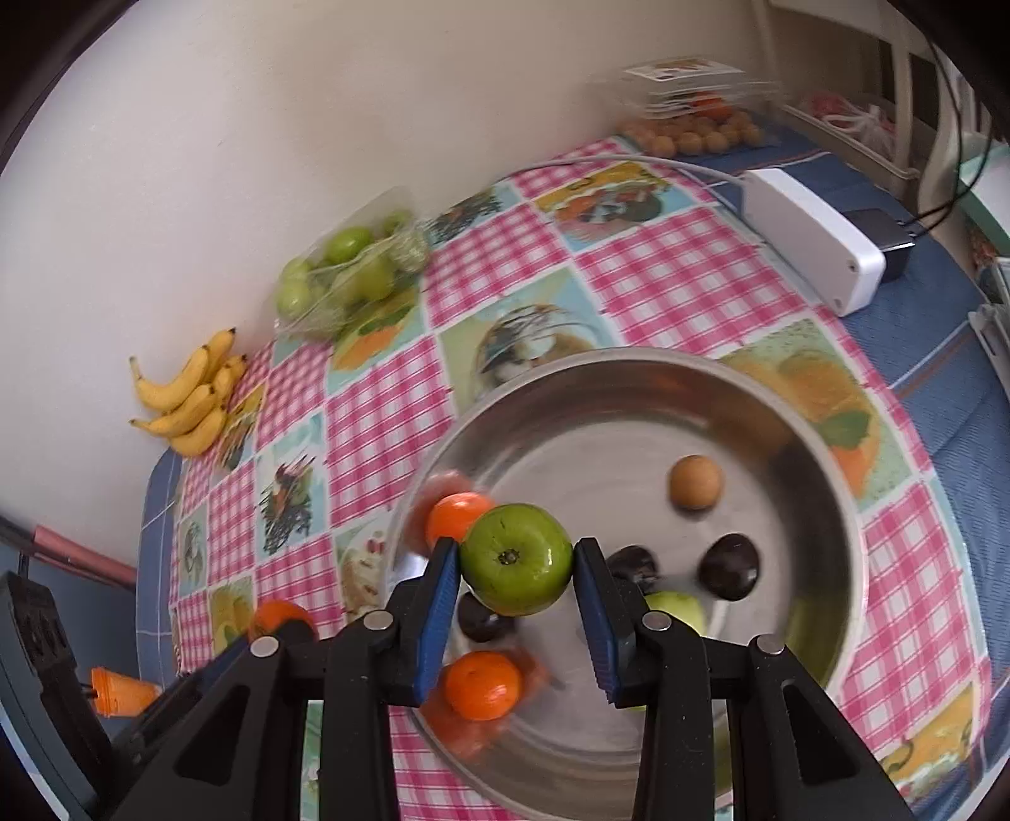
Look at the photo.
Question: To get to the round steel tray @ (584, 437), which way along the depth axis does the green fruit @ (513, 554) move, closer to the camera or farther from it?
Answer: farther

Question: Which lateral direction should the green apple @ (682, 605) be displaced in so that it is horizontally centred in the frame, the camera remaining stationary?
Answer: left

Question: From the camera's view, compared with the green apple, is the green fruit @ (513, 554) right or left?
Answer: left

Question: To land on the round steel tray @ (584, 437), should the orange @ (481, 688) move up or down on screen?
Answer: up

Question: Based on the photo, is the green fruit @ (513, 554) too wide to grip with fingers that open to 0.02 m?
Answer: yes

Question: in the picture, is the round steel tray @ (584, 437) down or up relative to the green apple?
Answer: up

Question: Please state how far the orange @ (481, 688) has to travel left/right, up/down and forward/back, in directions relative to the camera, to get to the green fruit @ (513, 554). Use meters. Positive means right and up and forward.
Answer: [0.015, 0.082, -0.045]

